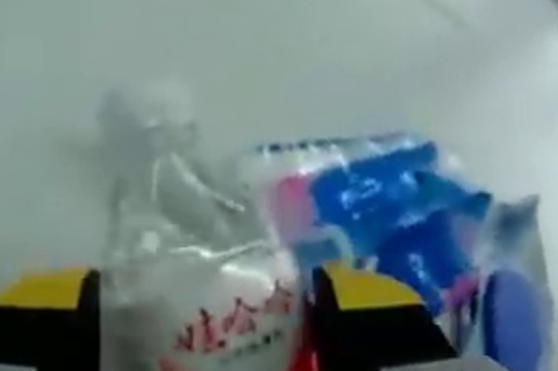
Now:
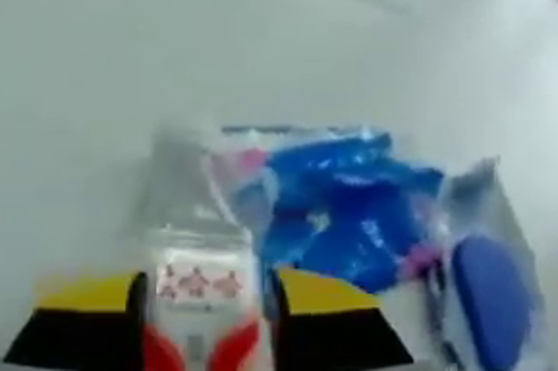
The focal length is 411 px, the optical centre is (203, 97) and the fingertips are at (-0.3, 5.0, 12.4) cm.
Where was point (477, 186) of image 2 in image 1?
[520, 219]
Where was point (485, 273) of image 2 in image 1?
[510, 310]
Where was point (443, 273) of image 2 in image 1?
[476, 302]
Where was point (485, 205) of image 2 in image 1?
[523, 241]
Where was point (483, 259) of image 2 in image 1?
[512, 296]
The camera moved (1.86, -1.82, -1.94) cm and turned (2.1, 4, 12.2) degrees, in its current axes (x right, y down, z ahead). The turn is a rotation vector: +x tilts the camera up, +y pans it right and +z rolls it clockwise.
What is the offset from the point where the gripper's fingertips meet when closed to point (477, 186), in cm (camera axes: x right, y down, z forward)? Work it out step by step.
In image 1: (520, 219)
Lens distortion: too large to triangulate
Depth by eye: about 25.0 cm
Right of the camera: about 20.3 cm
Down from the camera: about 6.6 cm
From the fingertips = (right, down, depth) - fingertips = (20.3, 6.6, 25.0) - (-0.3, 5.0, 12.4) = (20.6, 1.6, 12.6) cm
If I closed now, would that point be between the fingertips? no
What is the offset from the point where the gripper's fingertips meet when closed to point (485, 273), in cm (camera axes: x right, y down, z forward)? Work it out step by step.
In image 1: (510, 310)
Lens distortion: too large to triangulate
Depth by eye: about 21.5 cm
Right of the camera: about 19.5 cm
Down from the camera: about 12.2 cm
From the fingertips = (right, down, depth) - fingertips = (19.5, 12.2, 21.5) - (-0.3, 5.0, 12.4) = (19.8, 7.2, 9.1) cm
If I closed now, would that point be between the fingertips? no
